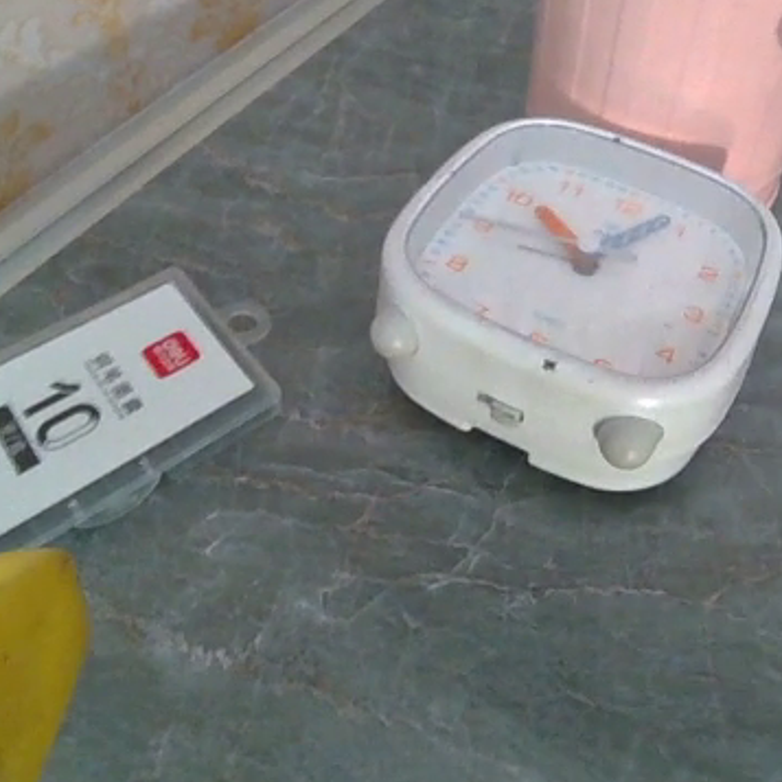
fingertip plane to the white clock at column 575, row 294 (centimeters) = 11.5
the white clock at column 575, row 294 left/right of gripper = right
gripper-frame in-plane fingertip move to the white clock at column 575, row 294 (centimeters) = 1.8 to the right, 2.3 down
